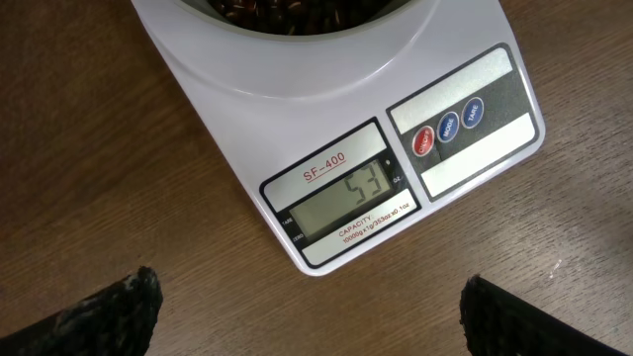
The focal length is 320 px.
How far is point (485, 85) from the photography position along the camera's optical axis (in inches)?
6.31

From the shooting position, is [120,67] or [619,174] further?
[619,174]

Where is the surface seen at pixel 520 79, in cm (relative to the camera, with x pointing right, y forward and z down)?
(10.3, 16.1, -5.0)

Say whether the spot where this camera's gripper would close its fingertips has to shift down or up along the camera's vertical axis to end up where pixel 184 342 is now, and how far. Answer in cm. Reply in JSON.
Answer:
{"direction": "down", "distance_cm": 6.5}

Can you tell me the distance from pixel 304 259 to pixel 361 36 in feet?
0.369

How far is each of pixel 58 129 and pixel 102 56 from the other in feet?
0.152

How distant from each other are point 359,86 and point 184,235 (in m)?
0.127

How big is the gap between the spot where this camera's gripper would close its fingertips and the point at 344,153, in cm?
8.1

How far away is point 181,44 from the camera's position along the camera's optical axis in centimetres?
13.6

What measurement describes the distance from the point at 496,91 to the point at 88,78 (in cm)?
21.4

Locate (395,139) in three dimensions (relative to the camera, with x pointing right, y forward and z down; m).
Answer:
(0.039, 0.163, -0.020)

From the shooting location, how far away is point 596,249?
19.7 cm

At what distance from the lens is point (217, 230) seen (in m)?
0.184

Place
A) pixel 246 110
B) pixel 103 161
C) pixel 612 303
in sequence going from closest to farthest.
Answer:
1. pixel 246 110
2. pixel 103 161
3. pixel 612 303

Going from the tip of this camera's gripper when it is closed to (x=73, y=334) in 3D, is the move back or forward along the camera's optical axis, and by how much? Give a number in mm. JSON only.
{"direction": "back", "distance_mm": 34}

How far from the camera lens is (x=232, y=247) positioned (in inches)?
7.32

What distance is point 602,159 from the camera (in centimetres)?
19.0

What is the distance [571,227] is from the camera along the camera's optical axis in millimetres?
194

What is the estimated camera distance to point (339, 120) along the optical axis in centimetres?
15.7

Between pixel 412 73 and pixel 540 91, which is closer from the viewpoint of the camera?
pixel 412 73

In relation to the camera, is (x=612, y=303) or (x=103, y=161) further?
(x=612, y=303)

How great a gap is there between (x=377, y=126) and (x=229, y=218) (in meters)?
0.096

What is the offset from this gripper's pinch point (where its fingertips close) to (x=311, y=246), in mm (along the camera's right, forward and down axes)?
(-2, 74, 2)

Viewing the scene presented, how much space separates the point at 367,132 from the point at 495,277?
0.125 m

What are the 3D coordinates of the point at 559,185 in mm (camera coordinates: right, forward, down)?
(145, 191, 4)

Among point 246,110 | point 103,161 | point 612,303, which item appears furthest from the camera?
point 612,303

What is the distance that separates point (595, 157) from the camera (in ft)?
0.622
